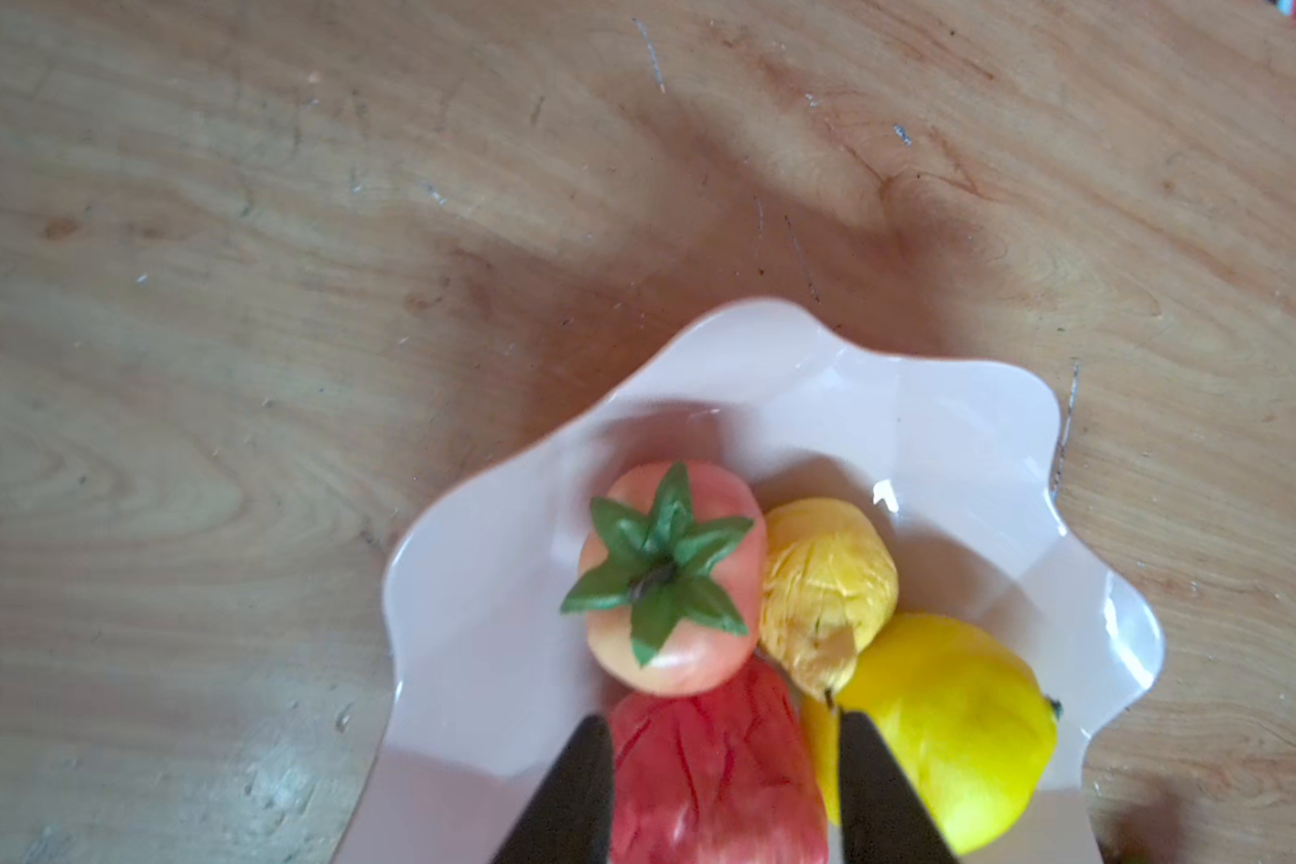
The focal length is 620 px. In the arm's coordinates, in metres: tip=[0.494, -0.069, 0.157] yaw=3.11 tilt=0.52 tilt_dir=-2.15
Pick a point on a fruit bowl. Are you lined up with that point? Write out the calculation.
Fruit bowl: pixel (922, 439)
Going straight down, the gripper lands at: (641, 594)
Offset right in the image ≈ 0.101 m
Offset up in the image ≈ 0.032 m
Image right, in the arm's axes = (cos(yaw), sin(yaw)) = (cos(3.11), sin(3.11)) = (-1.000, 0.032)
Image up, in the arm's axes = (-sin(yaw), cos(yaw)) = (-0.032, -1.000)
Move = offset right * image right + offset up * image up = 0.101 * (-1.000, 0.032) + 0.032 * (-0.032, -1.000) = (-0.102, -0.029) m
New position = tip + move = (0.494, -0.069) + (-0.102, -0.029) = (0.392, -0.098) m
Length of the move = sqrt((-0.102)^2 + (-0.029)^2) = 0.106 m
Lined up (within 0.02 m)? 0.106 >= 0.02, so no
